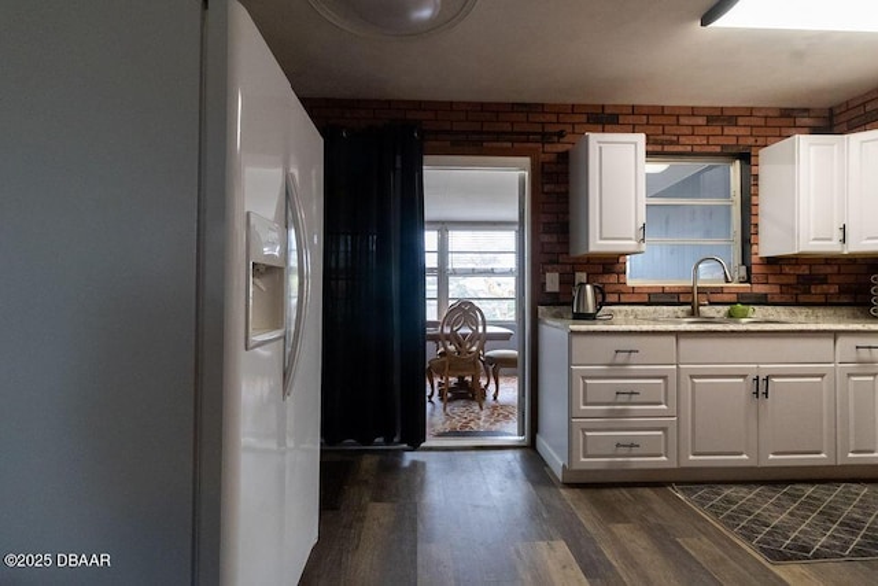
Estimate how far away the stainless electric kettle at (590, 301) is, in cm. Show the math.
Endpoints: (588, 282), (588, 319)
True size ~ 21.9 cm
Size in the image = 319 - 282 = 37 px
Focal length ~ 460 px
Depth = focal length * true size / size in the image = 460 * 21.9 / 37 = 272.3 cm
